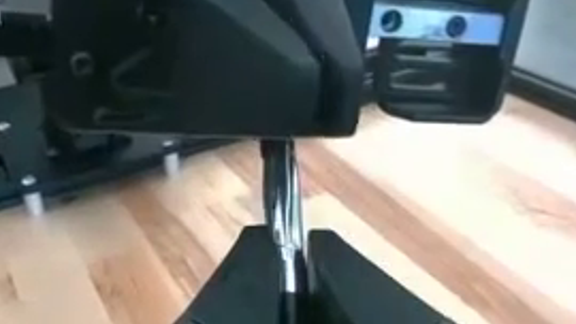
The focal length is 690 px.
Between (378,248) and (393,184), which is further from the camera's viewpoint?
(393,184)

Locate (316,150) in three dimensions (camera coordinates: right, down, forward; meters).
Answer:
(0.021, -0.010, 0.548)

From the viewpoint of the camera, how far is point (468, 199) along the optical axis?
48.1cm

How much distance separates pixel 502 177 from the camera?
1.657 feet

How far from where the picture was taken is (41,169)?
49.0 cm

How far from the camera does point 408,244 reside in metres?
0.44

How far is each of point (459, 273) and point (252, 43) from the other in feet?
1.06

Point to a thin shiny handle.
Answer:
(280, 201)

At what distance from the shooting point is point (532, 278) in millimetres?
408

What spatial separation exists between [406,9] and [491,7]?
0.02 metres

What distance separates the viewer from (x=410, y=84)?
0.20 m

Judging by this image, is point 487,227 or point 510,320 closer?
point 510,320

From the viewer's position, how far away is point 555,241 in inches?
17.25

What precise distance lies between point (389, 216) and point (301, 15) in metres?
0.34

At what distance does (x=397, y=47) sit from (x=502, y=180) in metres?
0.33

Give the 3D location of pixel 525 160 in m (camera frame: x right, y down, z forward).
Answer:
(0.172, -0.001, 0.525)

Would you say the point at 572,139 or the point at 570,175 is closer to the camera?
the point at 570,175

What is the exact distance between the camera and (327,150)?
21.54 inches
